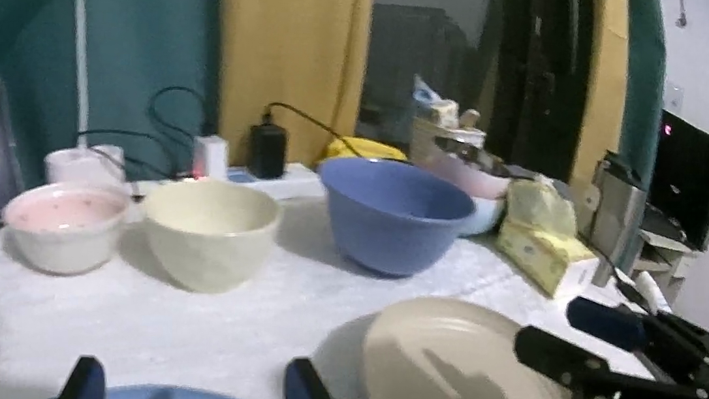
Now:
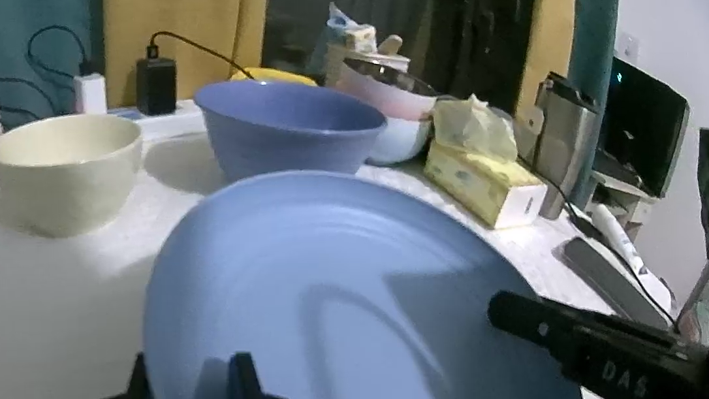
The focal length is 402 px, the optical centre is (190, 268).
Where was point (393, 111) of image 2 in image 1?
[475, 191]
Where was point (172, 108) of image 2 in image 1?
[280, 173]
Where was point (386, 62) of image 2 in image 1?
[467, 138]
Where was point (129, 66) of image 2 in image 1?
[242, 129]
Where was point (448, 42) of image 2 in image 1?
[512, 103]
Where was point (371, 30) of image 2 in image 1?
[453, 105]
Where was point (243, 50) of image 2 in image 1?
[341, 119]
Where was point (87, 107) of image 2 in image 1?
[210, 169]
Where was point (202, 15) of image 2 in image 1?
[308, 86]
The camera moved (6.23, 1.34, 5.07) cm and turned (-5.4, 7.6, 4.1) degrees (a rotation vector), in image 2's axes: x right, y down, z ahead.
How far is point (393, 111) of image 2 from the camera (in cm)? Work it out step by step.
Match in image 1: (475, 191)
Lens distortion: too large to triangulate
Depth by eye ≈ 35.0 cm
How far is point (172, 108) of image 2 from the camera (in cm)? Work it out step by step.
Match in image 1: (280, 173)
Lens distortion: too large to triangulate
Depth by eye ≈ 45.6 cm
